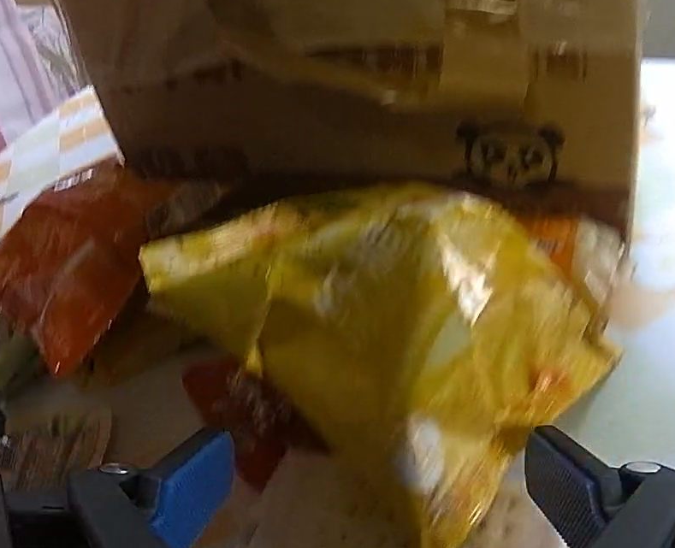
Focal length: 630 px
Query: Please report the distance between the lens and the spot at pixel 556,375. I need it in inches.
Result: about 8.1 inches
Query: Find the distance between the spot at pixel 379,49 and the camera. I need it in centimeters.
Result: about 25.3 centimeters
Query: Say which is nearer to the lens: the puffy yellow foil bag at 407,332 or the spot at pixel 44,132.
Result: the puffy yellow foil bag at 407,332
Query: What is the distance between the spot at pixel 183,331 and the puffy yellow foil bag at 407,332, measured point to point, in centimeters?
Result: about 14.9 centimeters
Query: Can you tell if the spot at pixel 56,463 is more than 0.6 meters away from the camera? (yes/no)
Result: no
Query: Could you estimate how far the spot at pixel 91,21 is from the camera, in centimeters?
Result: about 30.7 centimeters
